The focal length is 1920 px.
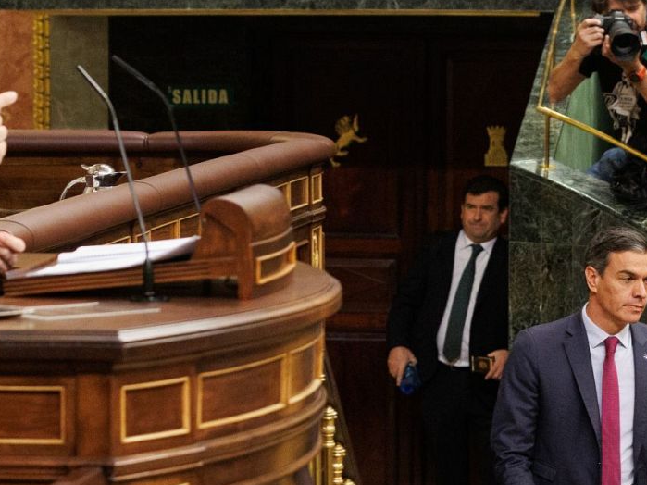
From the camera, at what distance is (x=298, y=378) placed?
2755 millimetres

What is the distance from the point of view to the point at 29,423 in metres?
2.36

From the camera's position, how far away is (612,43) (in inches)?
233

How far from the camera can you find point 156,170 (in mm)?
6518

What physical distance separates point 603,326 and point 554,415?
292 millimetres

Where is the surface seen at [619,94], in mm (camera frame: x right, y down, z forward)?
(977, -487, 6323)

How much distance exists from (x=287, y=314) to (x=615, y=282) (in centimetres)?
292

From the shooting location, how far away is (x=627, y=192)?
261 inches

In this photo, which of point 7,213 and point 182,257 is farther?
point 7,213

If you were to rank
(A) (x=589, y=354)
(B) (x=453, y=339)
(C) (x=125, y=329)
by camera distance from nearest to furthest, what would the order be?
(C) (x=125, y=329) < (A) (x=589, y=354) < (B) (x=453, y=339)

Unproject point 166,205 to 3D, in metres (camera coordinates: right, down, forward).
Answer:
(-0.33, -0.08, 3.99)

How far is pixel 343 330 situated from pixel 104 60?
180 centimetres

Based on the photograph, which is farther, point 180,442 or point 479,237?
point 479,237

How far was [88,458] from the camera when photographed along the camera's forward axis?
92.9 inches

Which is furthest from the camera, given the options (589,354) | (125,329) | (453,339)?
(453,339)

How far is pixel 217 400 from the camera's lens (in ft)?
8.31

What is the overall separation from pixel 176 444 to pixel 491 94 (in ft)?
23.6

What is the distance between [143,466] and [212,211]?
0.41 m

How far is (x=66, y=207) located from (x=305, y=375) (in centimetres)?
78

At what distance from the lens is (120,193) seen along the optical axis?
3.62 metres

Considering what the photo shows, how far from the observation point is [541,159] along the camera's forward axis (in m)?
6.93

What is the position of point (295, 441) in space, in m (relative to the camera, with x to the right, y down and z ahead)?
(-0.04, 0.29, 2.75)

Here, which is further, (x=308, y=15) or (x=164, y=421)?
(x=308, y=15)
